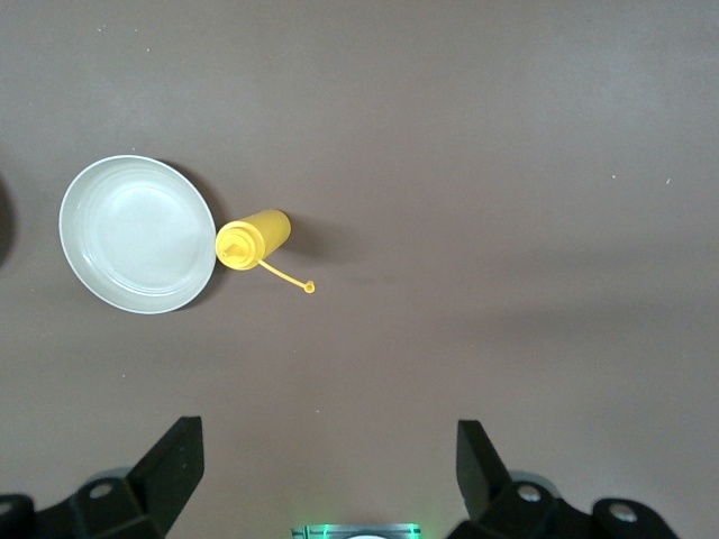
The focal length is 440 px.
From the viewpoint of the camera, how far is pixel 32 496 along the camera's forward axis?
662mm

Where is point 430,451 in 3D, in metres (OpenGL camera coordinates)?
(0.098, -0.257, -0.617)

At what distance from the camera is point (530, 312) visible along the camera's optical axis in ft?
1.834

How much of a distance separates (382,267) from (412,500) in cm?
35.7

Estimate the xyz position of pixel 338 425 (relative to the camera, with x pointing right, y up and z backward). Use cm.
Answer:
(-3.3, -21.7, -61.2)

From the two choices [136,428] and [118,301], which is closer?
[118,301]

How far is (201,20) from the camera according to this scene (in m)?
0.490

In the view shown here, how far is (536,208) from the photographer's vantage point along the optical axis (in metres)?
0.526

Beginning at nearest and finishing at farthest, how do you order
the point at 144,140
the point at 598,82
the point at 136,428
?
the point at 598,82 < the point at 144,140 < the point at 136,428

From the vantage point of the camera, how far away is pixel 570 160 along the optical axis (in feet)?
1.676

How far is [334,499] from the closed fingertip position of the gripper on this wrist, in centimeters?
55.6

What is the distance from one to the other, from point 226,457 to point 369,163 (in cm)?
46.6

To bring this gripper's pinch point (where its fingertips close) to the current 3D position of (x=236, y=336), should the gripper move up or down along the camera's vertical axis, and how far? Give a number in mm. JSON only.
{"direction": "down", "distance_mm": 28}

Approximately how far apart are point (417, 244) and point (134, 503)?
1.517 feet

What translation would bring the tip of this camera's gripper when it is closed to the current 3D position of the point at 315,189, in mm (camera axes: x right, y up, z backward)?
(-47, 160, -366)

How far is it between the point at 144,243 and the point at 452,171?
1.298ft

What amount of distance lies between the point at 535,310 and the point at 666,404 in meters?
0.232

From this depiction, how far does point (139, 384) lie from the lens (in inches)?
23.99

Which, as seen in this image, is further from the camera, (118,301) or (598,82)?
(118,301)

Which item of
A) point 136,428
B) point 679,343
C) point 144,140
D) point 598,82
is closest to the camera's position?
point 598,82

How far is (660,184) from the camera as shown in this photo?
0.514 m

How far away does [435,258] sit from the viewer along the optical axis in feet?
1.791

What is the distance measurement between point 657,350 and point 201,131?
25.31 inches

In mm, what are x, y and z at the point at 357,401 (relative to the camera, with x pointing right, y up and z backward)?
(-6, -180, -601)

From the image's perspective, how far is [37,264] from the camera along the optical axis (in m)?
0.571

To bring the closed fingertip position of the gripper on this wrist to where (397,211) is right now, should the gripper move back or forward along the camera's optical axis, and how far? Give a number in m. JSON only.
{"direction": "forward", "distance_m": 0.369}

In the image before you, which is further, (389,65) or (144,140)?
(144,140)
